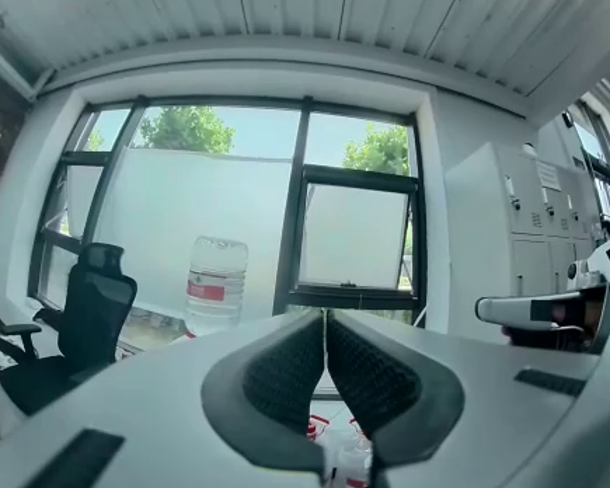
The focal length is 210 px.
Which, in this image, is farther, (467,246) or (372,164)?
(372,164)

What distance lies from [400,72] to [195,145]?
6.262ft

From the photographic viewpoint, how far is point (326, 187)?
1.65m

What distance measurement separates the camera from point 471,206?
0.95m

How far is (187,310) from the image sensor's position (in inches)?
33.85

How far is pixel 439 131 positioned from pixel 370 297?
1356 millimetres

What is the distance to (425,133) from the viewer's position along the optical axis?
144.0 centimetres

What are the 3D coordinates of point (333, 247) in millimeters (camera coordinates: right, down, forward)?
(216, 30, 1640)

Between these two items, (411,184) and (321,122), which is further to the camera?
(321,122)

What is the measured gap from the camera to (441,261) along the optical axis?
1.23 m

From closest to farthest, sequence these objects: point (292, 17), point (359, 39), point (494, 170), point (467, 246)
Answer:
point (494, 170), point (467, 246), point (292, 17), point (359, 39)

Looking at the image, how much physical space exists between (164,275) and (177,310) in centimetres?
29.2

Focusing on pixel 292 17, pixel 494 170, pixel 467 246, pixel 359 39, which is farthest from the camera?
pixel 359 39

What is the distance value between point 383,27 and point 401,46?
0.24m

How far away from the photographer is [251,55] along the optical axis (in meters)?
1.31

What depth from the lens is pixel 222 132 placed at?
169.7 centimetres

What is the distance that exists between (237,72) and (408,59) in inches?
58.30

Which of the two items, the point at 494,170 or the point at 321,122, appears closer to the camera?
the point at 494,170

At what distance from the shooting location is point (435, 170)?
1309 mm

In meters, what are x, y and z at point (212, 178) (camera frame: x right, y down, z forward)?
(-0.778, -0.521, 1.648)

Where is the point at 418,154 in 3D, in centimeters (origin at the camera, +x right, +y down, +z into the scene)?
(95.6, -73.3, 152.7)

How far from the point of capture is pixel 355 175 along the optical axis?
1.55 m

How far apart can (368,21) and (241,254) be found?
1926 mm
